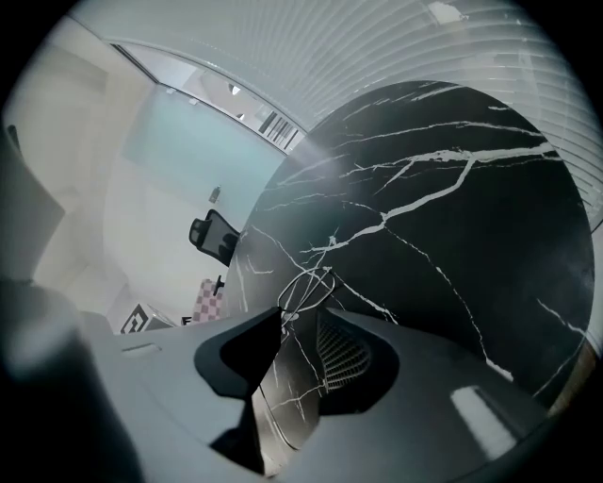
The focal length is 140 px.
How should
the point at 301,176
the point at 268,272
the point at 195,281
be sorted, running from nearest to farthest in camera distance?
the point at 268,272
the point at 301,176
the point at 195,281

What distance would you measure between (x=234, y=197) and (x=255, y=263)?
152.6 centimetres

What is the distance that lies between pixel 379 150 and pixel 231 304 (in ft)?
1.590

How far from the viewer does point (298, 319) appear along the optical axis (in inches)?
5.90

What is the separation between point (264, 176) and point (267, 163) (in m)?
0.163

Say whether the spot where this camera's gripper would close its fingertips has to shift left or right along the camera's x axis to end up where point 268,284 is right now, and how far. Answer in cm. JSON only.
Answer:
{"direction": "left", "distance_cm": 5.0}

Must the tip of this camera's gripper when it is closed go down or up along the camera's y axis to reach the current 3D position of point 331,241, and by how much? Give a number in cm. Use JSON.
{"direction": "up", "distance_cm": 4.8}

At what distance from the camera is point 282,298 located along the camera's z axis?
19.0cm

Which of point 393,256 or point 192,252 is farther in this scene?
point 192,252

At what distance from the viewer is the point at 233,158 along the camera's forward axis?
4.598 feet

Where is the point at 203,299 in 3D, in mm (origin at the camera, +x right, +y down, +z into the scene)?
(-932, 594, 1147)

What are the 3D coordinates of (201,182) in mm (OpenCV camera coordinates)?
(-1143, -635, 1372)

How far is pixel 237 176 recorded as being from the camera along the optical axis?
4.925 ft

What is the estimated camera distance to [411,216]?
0.316 feet

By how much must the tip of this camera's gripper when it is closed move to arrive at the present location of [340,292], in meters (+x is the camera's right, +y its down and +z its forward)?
(0.044, -0.002, 0.017)

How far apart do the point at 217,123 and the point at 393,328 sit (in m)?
1.983

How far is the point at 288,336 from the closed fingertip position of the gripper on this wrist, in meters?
0.078

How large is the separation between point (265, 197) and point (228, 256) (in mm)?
1205

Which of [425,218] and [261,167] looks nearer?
[425,218]

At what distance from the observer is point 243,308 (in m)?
0.285

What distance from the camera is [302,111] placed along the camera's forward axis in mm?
539

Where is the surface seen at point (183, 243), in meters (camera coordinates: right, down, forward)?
(-1.556, 0.080, 1.562)

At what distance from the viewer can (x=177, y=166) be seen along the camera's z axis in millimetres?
1194

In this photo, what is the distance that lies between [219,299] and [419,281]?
5.218 feet

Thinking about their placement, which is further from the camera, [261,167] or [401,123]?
[261,167]

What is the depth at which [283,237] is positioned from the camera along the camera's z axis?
0.263 metres

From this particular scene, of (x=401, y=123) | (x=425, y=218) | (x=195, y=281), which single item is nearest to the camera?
(x=425, y=218)
